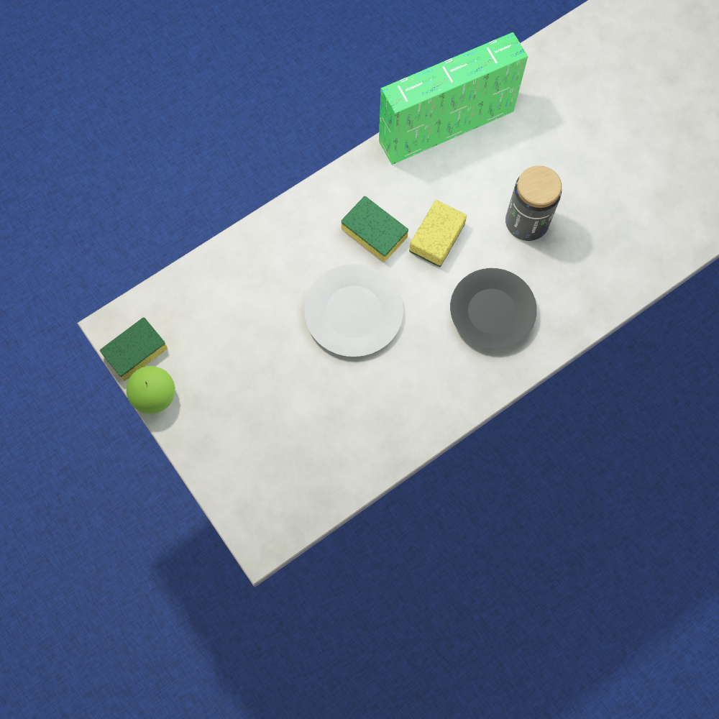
Of pixel (6, 439) and the box seen at (451, 98), the lower depth value goes to the box seen at (451, 98).
Weighing the plate seen at (493, 308) against pixel (668, 433) for camera distance, the nearer is the plate seen at (493, 308).
For pixel (317, 332) versus pixel (707, 377), the deeper object is pixel (707, 377).
Comparing pixel (212, 26) with the jar seen at (533, 203), the object at greater depth is pixel (212, 26).
From where the picture was taken, pixel (75, 594) is about 2.60 m away.
The camera sees pixel (339, 352) at a depth of 1.87 m.
Pixel (75, 594) and the plate seen at (493, 308) are 1.35 m apart.
